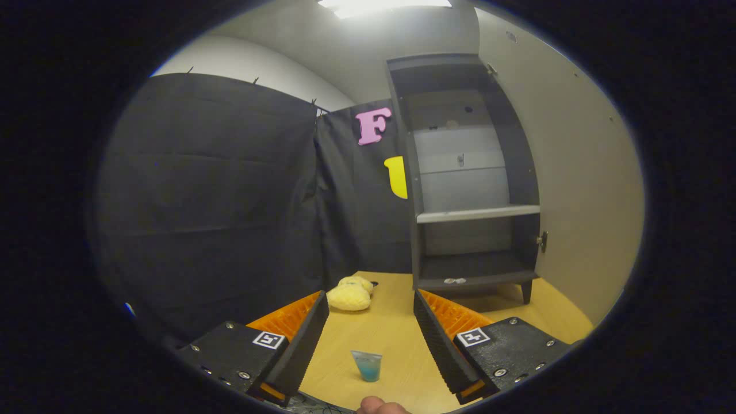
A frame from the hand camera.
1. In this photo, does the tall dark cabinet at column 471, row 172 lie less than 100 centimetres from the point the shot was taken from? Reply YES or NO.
YES
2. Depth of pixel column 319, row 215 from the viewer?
I'd estimate 107.1 centimetres.
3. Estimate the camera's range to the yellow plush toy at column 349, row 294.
I'd say 49.2 centimetres.
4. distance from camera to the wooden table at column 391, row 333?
About 38.1 centimetres from the camera.
